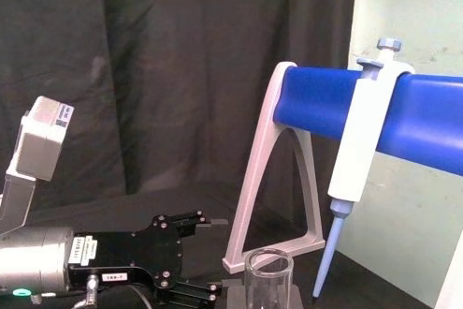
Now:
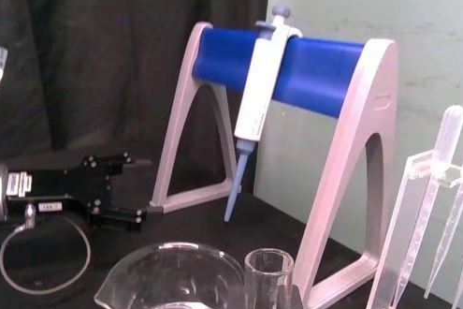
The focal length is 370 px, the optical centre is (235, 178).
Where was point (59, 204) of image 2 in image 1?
[124, 274]
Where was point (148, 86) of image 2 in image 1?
[222, 128]
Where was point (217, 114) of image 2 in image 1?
[300, 161]
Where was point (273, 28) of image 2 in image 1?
[380, 65]
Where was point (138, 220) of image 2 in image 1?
[212, 297]
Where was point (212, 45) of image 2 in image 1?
[297, 86]
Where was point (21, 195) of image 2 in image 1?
[85, 263]
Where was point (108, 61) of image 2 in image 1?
[183, 103]
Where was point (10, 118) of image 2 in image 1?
[88, 163]
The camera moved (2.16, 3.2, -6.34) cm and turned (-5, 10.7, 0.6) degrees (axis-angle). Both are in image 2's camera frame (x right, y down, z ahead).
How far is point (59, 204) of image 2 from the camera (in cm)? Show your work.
In image 1: (124, 274)
Lens distortion: small
Corrected for the turn = (124, 274) rotated by (5, -10.7, -0.6) degrees = (47, 248)
Disparity in y = 248 - 204 = 44 px
Pixels from centre = 248 - 178 = 70 px
Depth = (focal length · move down - pixels from centre · move ahead) / disparity = (370 · 3.2 - 70 · (-6.34)) / 44 = (1184 - (-443.8)) / 44 = 1627.8 / 44 = 37.0 cm
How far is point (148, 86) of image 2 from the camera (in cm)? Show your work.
In image 1: (222, 128)
Lens distortion: small
Corrected for the turn = (222, 128) rotated by (5, -10.7, -0.6) degrees = (150, 93)
Disparity in y = 93 - 86 = 7 px, too small to triangulate
Depth ≈ 85.8 cm
